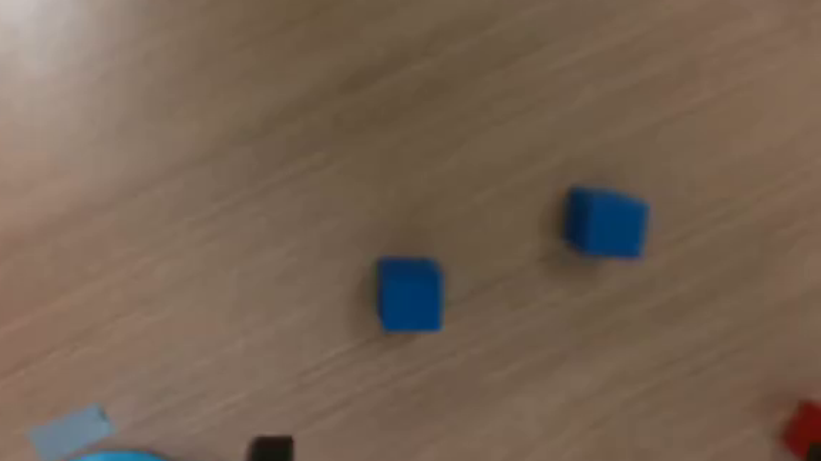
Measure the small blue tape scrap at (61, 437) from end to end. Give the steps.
Physical size ≈ 3.3 cm
Opposite edges: (36, 448), (108, 419)
Size in pixels = sqrt((108 - 36)^2 + (448 - 419)^2) = 78 px
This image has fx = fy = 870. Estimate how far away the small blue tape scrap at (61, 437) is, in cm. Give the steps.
Depth = focal length * physical size / size in pixels = 870 * 3.3 / 78 = 36.8 cm
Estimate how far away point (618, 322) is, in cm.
40.4
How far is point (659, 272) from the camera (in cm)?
40.3
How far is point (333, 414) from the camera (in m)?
0.394
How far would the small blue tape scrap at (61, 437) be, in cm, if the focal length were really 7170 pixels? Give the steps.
Depth = focal length * physical size / size in pixels = 7170 * 3.3 / 78 = 303.3 cm
